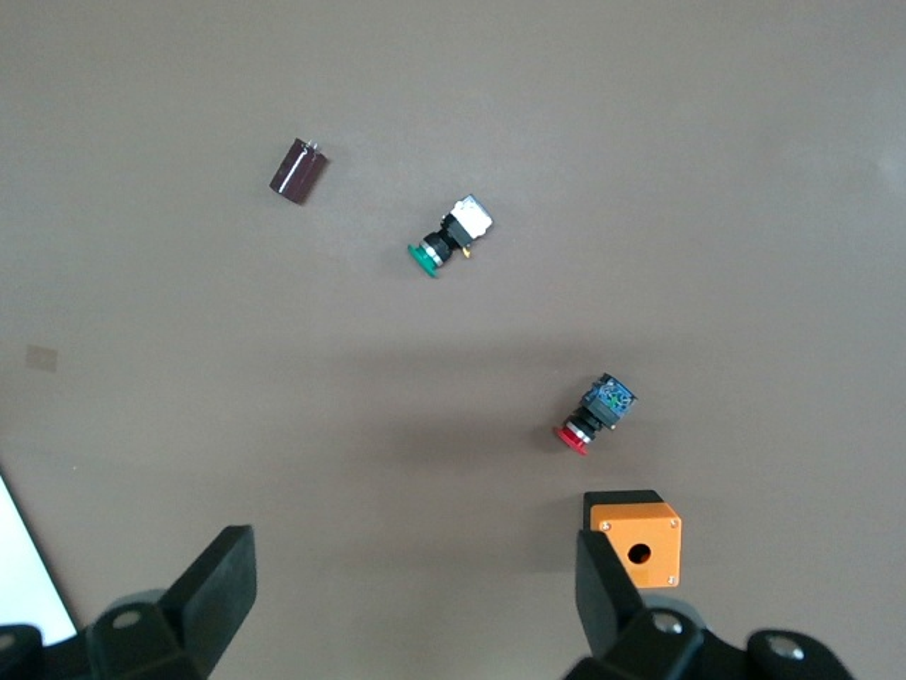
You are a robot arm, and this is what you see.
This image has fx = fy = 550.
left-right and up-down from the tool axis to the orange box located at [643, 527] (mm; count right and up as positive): 187, -150
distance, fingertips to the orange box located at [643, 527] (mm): 403
